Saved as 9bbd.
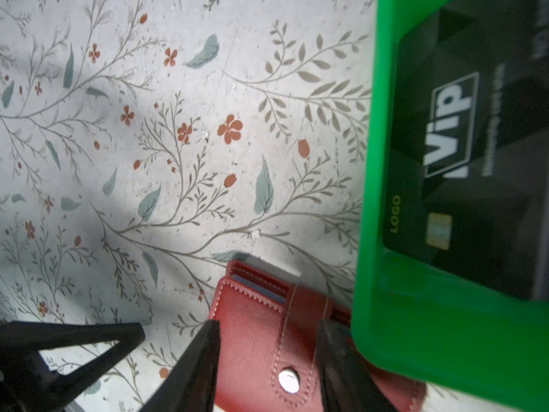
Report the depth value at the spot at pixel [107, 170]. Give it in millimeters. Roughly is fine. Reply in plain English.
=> Seen from the camera, the spot at pixel [107, 170] lies at a depth of 184 millimeters.
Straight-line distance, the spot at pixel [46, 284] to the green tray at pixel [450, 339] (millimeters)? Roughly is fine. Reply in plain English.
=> The actual distance between the spot at pixel [46, 284] and the green tray at pixel [450, 339] is close to 330 millimeters.
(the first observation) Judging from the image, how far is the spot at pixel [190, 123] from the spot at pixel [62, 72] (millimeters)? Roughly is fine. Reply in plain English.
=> Measured point to point, the spot at pixel [190, 123] and the spot at pixel [62, 72] are 154 millimeters apart.
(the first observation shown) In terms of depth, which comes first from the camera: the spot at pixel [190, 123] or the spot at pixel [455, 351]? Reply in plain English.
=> Between the spot at pixel [190, 123] and the spot at pixel [455, 351], the one closer to the camera is the spot at pixel [455, 351].
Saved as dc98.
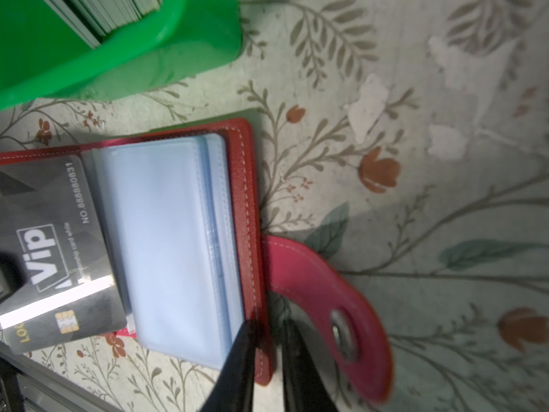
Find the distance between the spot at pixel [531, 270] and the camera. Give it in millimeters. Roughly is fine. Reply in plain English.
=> Relative to the camera, the spot at pixel [531, 270] sits at a depth of 64 millimeters.
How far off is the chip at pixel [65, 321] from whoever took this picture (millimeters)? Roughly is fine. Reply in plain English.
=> The chip at pixel [65, 321] lies at roughly 114 millimeters from the camera.
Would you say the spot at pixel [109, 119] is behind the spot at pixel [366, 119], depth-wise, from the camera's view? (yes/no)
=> yes
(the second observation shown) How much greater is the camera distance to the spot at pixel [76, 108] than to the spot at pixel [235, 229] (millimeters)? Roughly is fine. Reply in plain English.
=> Along the optical axis, the spot at pixel [76, 108] is offset behind the spot at pixel [235, 229] by 33 millimeters.
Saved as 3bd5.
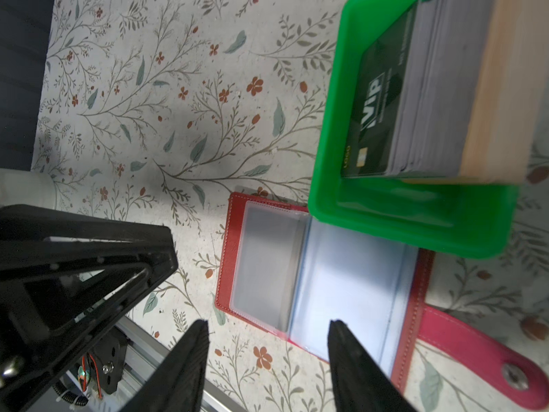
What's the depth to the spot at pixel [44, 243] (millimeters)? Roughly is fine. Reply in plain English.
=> The camera sees the spot at pixel [44, 243] at a depth of 95 millimeters.
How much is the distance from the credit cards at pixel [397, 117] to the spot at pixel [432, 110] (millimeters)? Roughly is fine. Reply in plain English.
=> The direct distance between the credit cards at pixel [397, 117] and the spot at pixel [432, 110] works out to 15 millimeters.
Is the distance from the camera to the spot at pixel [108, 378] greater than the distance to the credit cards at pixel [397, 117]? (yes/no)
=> yes
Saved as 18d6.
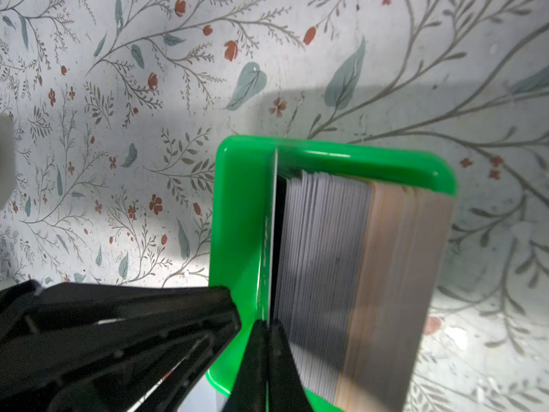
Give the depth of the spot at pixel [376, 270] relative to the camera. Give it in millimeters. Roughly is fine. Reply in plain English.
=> Relative to the camera, the spot at pixel [376, 270] sits at a depth of 79 millimeters.
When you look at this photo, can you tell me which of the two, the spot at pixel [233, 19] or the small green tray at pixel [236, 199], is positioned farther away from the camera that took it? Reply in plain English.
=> Of the spot at pixel [233, 19] and the small green tray at pixel [236, 199], the camera is farther from the spot at pixel [233, 19].
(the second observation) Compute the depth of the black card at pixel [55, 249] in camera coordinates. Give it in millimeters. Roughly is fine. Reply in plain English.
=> Measured from the camera, the black card at pixel [55, 249] is 106 millimeters away.
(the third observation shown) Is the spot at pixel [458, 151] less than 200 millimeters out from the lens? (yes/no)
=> yes
